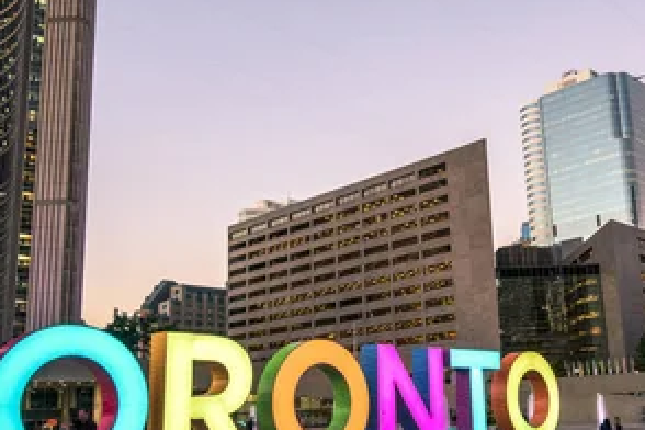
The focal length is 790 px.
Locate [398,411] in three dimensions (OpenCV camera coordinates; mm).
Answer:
(2646, 6802, 26761)

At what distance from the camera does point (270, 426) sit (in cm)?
2198

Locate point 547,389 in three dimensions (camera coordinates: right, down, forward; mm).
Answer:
(8887, 6912, 30095)

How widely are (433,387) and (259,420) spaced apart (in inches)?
289

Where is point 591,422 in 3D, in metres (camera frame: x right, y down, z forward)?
(27.21, 21.05, 76.69)

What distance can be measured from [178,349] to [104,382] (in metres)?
2.03

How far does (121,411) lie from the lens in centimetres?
1889

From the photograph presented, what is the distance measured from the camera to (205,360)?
20.7 metres

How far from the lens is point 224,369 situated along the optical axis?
69.0 feet

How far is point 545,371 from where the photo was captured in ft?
97.7

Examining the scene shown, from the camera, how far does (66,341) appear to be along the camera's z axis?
1823 centimetres

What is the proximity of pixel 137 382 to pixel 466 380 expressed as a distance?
45.3 feet

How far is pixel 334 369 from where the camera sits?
23.2 metres

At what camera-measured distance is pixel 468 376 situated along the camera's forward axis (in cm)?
2879

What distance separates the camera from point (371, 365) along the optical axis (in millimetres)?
24560
